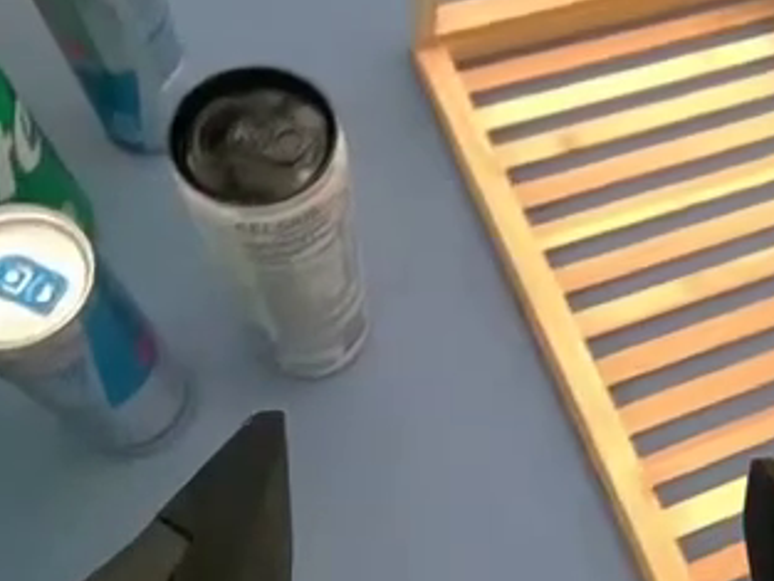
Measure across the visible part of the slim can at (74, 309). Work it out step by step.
Physical size ≈ 4.9 cm
Endpoints: (19, 384), (106, 267)
Size in the image = √((106 − 19)² + (384 − 267)²) = 146 px
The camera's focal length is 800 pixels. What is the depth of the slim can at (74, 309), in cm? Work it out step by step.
Distance = focal length × physical size / size in the image = 800 × 4.9 / 146 = 26.8 cm
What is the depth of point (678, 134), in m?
0.47
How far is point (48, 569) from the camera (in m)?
0.34
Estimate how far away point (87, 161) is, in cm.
42.0
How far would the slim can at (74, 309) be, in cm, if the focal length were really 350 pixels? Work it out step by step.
Distance = focal length × physical size / size in the image = 350 × 4.9 / 146 = 11.7 cm
